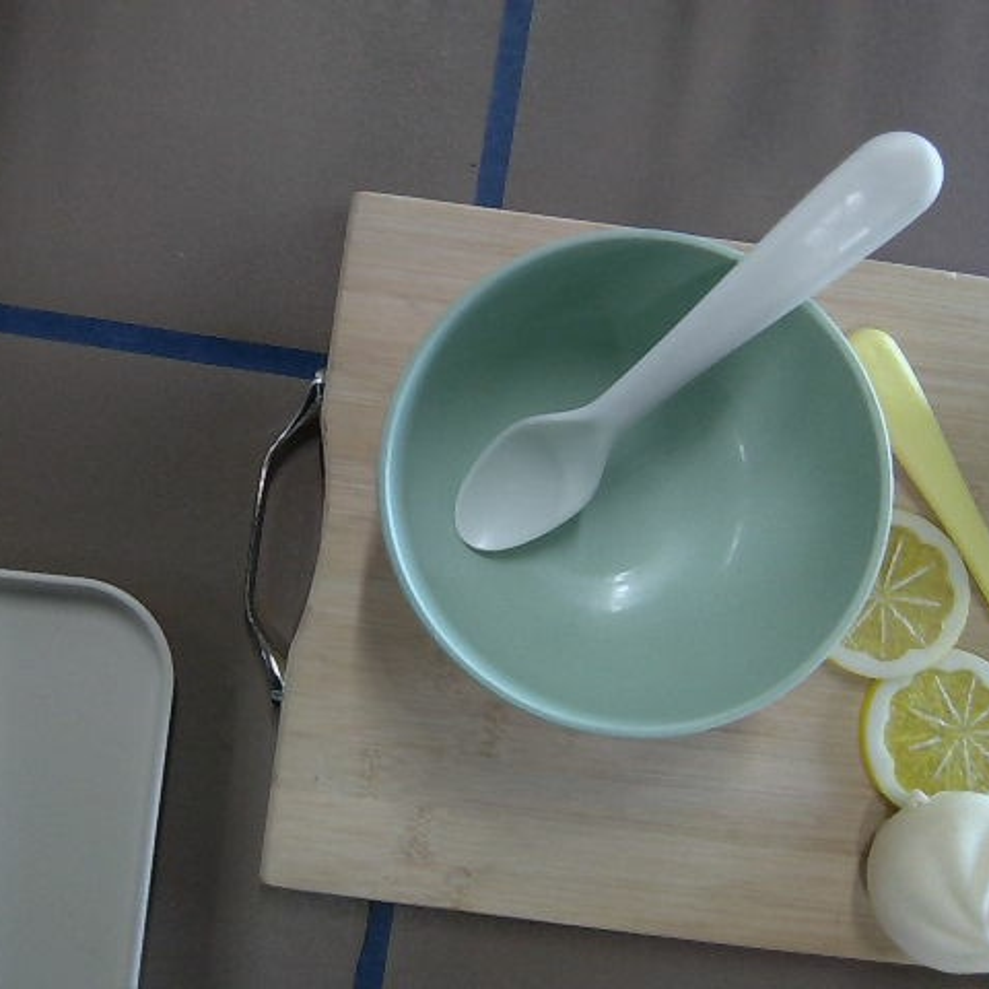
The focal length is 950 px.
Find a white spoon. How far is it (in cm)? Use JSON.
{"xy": [691, 351], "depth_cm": 25.8}
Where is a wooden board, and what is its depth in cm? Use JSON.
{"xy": [402, 806], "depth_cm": 32.1}
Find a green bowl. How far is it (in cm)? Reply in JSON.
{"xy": [691, 580], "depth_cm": 29.4}
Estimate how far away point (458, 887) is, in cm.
32.1
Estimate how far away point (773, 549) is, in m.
0.28
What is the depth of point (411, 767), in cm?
32.2
